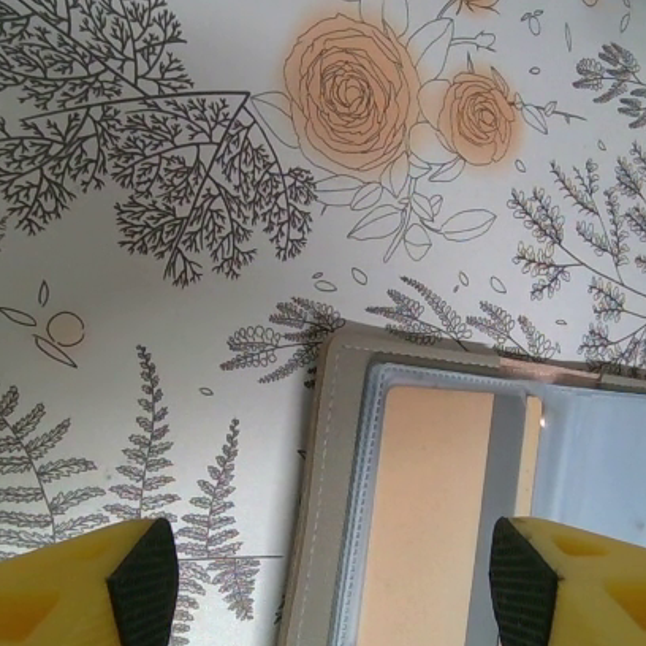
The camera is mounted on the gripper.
Query: Is the pale blue-grey pocket near (618, 463) positioned left of the gripper? Answer in JSON.
Result: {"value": false}
Query: So in this frame, is the gripper off to the right or the left of the beige rectangular card near (436, 542)? Answer in JSON.
Result: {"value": "left"}
Query: Determine if the flat grey fold-open card holder near (320, 542) sits right or left of the pale blue-grey pocket near (618, 463) in the picture. Answer in JSON.
Result: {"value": "left"}
